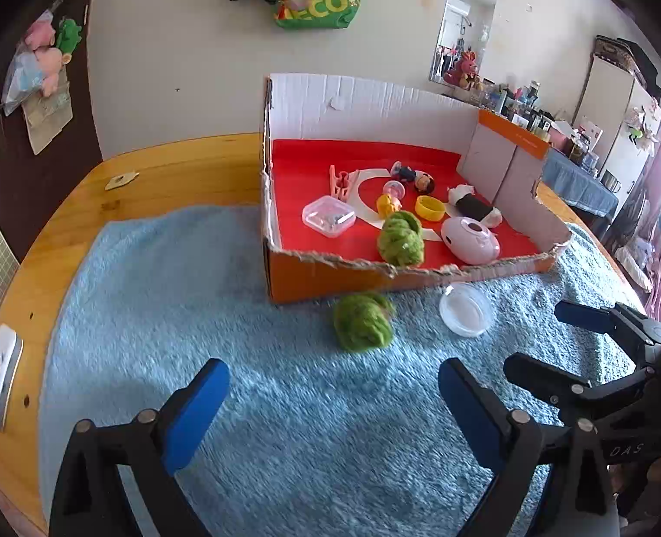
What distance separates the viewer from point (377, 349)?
14.0cm

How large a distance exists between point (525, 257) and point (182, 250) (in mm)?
243

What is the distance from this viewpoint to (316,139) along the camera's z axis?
27.1 centimetres

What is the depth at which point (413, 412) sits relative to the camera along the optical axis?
0.383 feet

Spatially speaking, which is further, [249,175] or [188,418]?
[249,175]

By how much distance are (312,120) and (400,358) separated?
0.249m

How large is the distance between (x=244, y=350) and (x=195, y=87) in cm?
121.4

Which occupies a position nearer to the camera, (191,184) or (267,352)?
(267,352)

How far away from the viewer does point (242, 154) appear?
31.4cm

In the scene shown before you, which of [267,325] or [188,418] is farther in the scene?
[267,325]

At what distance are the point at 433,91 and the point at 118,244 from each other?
4.538 ft

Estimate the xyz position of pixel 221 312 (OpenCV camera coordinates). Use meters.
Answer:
(-0.065, 0.026, 0.146)

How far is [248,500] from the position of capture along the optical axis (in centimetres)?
7.9

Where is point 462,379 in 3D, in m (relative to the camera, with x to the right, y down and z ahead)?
(0.049, 0.041, 0.084)

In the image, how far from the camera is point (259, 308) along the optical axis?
0.499 feet

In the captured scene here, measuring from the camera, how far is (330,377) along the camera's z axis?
0.420 feet

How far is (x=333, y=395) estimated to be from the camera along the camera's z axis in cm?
12.1
